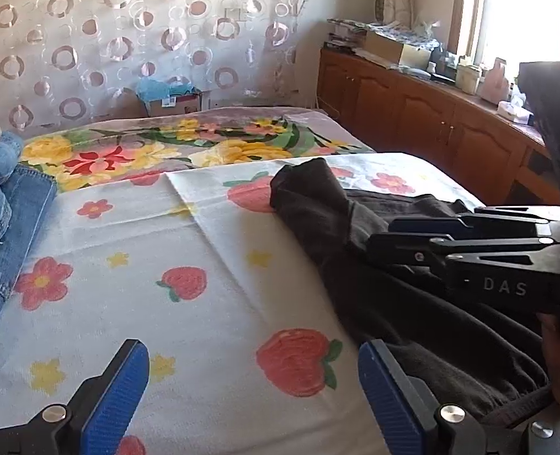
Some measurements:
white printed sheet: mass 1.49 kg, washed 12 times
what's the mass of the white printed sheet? The white printed sheet has a mass of 1.49 kg.
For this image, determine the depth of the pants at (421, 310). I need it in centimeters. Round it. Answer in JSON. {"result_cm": 19}
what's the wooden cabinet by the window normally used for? It's normally used for storing household items.
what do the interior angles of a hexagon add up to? The interior angles of a hexagon add up to 720 degrees.
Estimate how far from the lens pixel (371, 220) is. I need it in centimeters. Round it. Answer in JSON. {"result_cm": 25}
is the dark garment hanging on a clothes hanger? No, it's lying down.
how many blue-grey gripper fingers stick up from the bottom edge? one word Two
